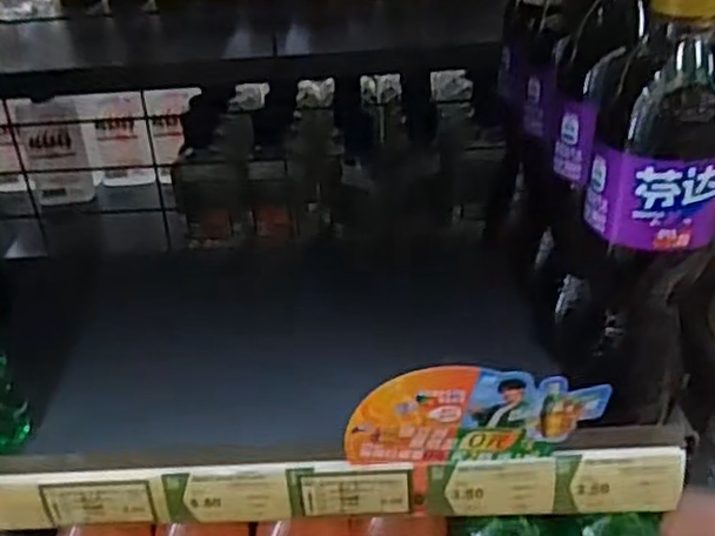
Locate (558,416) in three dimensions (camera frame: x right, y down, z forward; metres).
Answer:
(0.103, 0.077, 0.412)

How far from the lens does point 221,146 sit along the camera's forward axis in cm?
67.7

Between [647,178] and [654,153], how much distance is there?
1.4cm

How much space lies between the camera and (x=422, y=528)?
0.508 m

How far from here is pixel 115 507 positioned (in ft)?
1.442

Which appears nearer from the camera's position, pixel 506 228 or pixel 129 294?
pixel 506 228

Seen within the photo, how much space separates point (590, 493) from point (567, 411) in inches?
2.43

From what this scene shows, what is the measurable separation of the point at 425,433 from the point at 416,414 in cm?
1.6

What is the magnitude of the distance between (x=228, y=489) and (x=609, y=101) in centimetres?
28.4

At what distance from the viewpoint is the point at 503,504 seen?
1.455 feet

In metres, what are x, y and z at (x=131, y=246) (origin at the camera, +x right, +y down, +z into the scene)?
(-0.269, -0.026, 0.914)

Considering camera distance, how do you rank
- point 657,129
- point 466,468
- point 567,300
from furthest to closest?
point 567,300
point 466,468
point 657,129

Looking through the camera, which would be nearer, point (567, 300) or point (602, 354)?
point (602, 354)

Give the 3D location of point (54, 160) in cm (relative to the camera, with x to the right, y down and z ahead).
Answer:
(-32.1, -11.4, 81.2)

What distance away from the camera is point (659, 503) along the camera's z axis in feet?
1.432

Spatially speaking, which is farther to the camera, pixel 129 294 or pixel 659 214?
pixel 129 294

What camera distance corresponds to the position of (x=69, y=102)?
2.592ft

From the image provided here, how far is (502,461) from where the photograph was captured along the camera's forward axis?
16.97 inches

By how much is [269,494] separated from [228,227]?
320 mm

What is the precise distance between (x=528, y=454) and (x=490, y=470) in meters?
0.022

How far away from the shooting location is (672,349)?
42.4 cm

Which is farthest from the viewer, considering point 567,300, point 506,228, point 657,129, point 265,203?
point 265,203

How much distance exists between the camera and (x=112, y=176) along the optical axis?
2.820 ft
